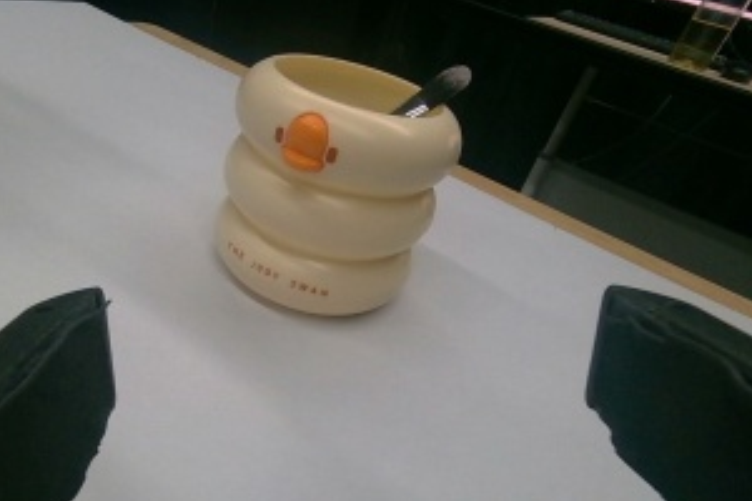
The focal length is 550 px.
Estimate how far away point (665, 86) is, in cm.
100.9
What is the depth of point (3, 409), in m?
0.059
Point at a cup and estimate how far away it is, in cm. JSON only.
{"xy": [334, 169], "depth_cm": 21.0}
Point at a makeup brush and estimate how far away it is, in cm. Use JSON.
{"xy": [449, 81], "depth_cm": 24.3}
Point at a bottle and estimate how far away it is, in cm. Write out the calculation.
Position in the image: (720, 1)
Edge pixels: (697, 6), (733, 29)
Size in the image = sqrt((733 - 697)**2 + (29 - 6)**2) = 43 px
Real size ~ 8.1 cm
Depth = focal length * real size / size in the image = 550 * 8.1 / 43 = 103.6 cm
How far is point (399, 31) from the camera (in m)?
1.656
